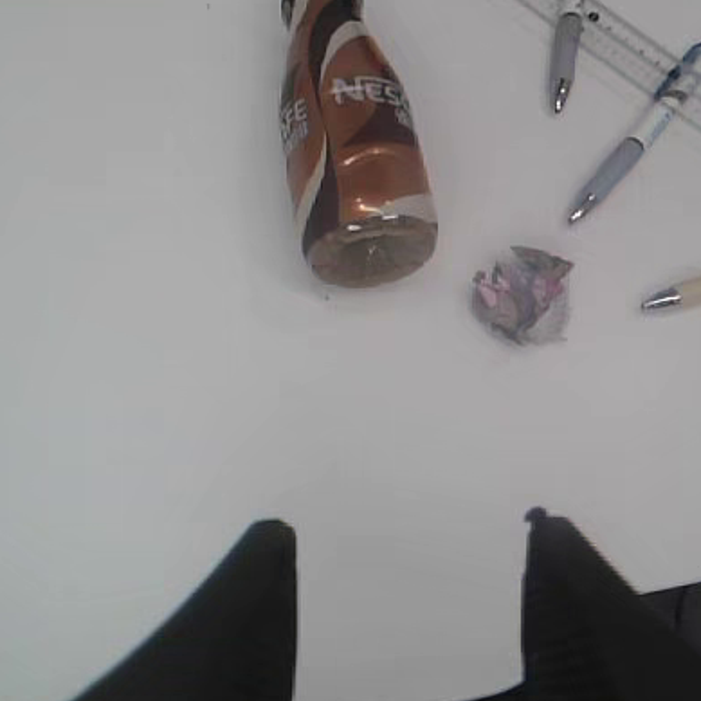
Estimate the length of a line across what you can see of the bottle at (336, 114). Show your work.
Real size ≈ 5.3 cm
Edges: (282, 126), (407, 99)
Size in the image = √((407 - 282)² + (126 - 99)²) = 128 px
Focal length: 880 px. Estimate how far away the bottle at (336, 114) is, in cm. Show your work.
Distance = focal length · real size / size in the image = 880 · 5.3 / 128 = 36.4 cm
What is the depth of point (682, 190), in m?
0.431
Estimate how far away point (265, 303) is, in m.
0.383
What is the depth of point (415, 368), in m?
0.382
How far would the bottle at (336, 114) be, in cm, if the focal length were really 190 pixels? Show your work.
Distance = focal length · real size / size in the image = 190 · 5.3 / 128 = 7.9 cm
